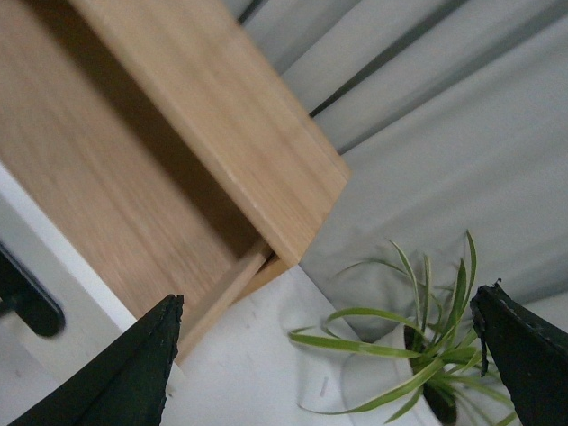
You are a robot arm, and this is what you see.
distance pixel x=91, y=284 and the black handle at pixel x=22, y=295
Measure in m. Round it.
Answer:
0.04 metres.
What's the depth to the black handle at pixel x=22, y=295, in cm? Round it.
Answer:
16 centimetres.
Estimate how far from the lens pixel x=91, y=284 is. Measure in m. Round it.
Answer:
0.16 metres.
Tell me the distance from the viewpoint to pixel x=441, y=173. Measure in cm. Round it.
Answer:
51 centimetres.
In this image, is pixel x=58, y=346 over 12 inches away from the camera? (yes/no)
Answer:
No.
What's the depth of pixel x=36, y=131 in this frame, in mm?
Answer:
266 millimetres.
